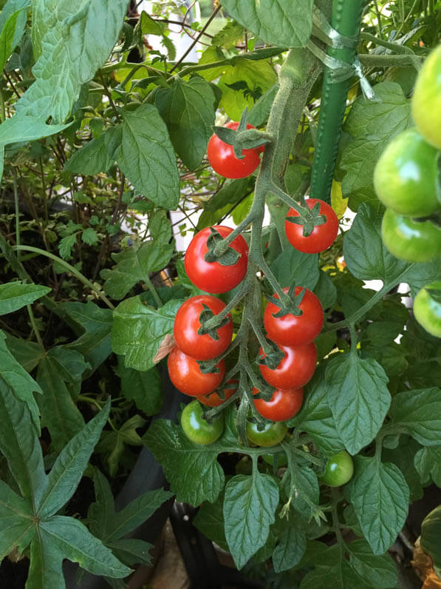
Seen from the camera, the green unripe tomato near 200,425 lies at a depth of 373 mm.
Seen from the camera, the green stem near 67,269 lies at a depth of 453 mm.
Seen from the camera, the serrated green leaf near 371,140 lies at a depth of 327 mm.
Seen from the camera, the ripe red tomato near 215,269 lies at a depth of 293 mm.
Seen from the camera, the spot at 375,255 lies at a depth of 339 mm.
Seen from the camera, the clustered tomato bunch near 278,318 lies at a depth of 309 mm.
